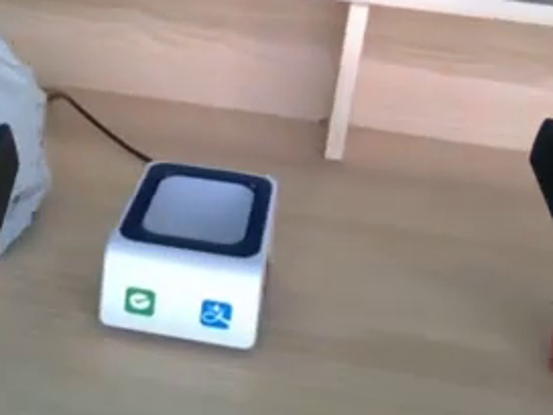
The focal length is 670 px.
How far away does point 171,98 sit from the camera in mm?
711

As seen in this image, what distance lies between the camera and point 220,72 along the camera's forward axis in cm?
69.5

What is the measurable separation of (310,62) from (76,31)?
0.253 meters

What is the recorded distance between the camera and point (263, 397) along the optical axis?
34.5 centimetres

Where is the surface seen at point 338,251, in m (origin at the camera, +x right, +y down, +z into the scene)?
(0.043, 0.031, 0.480)

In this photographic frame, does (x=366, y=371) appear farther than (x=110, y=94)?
No

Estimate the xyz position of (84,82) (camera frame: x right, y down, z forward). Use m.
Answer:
(-0.215, -0.139, 0.720)

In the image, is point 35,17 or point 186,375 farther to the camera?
point 35,17

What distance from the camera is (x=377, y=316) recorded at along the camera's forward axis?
0.418 metres

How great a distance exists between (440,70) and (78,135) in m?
0.357

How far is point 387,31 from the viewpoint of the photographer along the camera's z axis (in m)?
0.646

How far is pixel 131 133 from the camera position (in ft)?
2.047

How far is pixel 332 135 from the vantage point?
62.4 centimetres

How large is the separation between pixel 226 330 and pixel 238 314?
13mm

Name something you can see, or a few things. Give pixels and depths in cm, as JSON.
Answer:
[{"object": "scanner box", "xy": [188, 255], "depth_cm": 34.7}]

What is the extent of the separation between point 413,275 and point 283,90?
30.1 cm

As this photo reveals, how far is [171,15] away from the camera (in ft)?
2.199

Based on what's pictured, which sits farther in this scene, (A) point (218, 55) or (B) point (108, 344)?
(A) point (218, 55)
